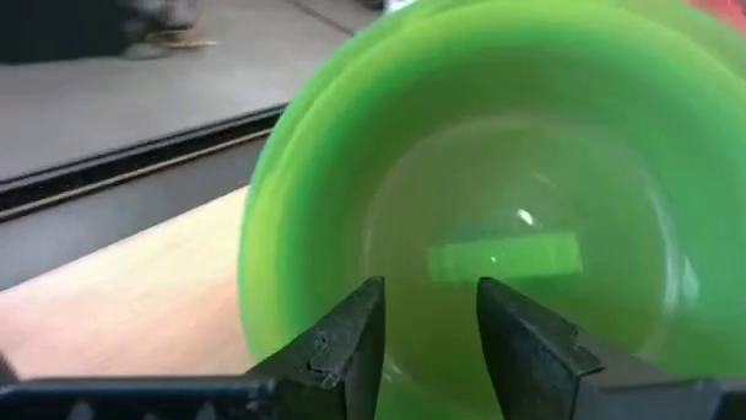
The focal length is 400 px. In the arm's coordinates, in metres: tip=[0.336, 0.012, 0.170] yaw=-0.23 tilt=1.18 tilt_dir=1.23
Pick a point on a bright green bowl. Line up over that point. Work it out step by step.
Bright green bowl: pixel (515, 184)
Going straight down, the gripper lands at: (419, 320)
Gap right in the picture ~ 0.023 m
Gap up in the picture ~ 0.031 m
Picture right, in the arm's axes = (cos(yaw), sin(yaw)) = (cos(-0.23), sin(-0.23)) = (0.974, -0.228)
Picture up, in the arm's axes = (-sin(yaw), cos(yaw)) = (0.228, 0.974)
Move = gap right * picture right + gap up * picture up = 0.023 * (0.974, -0.228) + 0.031 * (0.228, 0.974) = (0.029, 0.025) m
Target = tip + move = (0.336, 0.012) + (0.029, 0.025) = (0.365, 0.037) m
Distance to move = sqrt(0.029**2 + 0.025**2) = 0.038 m
Lined up before the move (within 0.02 m)? 0.038 >= 0.02, so no
